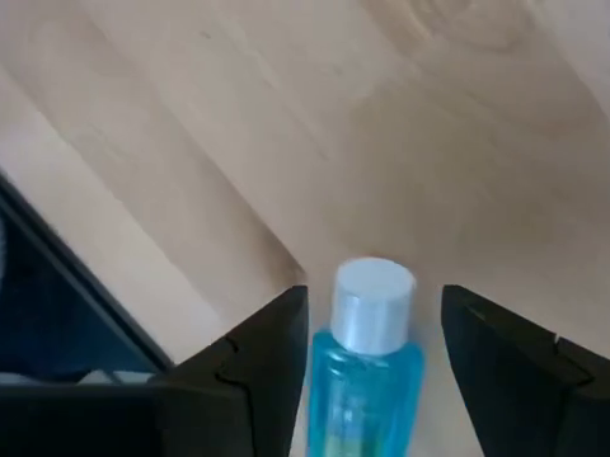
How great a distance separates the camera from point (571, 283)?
0.338 ft

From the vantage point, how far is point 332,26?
0.339 ft

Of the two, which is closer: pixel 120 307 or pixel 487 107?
pixel 487 107

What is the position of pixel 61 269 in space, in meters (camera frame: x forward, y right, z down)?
(0.202, -0.115, 0.020)

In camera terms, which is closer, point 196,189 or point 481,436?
point 481,436

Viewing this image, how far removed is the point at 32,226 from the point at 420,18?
191 mm

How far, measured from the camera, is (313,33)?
0.106m

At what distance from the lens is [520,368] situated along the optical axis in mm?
66

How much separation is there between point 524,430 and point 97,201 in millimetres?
165

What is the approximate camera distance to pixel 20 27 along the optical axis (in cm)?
14.9

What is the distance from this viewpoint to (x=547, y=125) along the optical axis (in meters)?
0.091

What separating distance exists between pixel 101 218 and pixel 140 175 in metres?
0.034

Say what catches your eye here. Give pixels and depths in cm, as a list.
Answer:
- small blue tube (361, 343): 11.0 cm

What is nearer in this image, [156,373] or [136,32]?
[136,32]

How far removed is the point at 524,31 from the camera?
8.6cm

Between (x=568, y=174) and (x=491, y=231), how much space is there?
2.3cm

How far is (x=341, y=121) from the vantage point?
0.113m

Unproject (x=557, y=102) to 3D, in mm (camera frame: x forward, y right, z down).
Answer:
(89, 57, -29)
